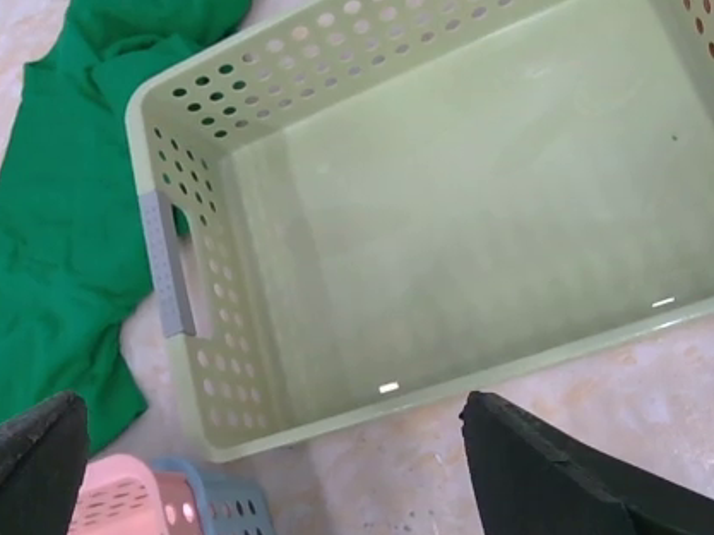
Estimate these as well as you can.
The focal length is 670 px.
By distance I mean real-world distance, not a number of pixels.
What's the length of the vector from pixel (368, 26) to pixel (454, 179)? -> 3.7 inches.
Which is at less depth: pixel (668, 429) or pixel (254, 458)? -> Pixel (668, 429).
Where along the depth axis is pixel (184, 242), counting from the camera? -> 16.1 inches.
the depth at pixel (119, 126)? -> 15.7 inches.
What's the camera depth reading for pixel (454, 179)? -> 15.0 inches.
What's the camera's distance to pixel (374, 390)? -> 14.2 inches.
